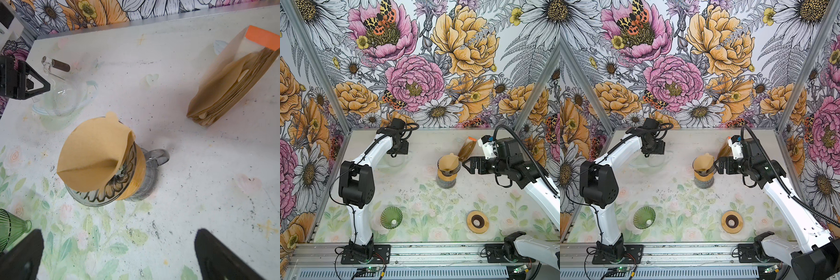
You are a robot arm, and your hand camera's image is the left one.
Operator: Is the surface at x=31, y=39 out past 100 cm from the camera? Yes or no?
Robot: No.
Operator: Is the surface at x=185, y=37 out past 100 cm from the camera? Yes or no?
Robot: No.
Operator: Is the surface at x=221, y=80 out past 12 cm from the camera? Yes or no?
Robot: Yes.
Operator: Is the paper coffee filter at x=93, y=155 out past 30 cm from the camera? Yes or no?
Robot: No.
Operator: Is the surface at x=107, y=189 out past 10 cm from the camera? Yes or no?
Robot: Yes.
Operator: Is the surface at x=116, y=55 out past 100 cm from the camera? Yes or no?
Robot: No.
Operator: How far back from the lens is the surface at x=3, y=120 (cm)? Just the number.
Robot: 56.5
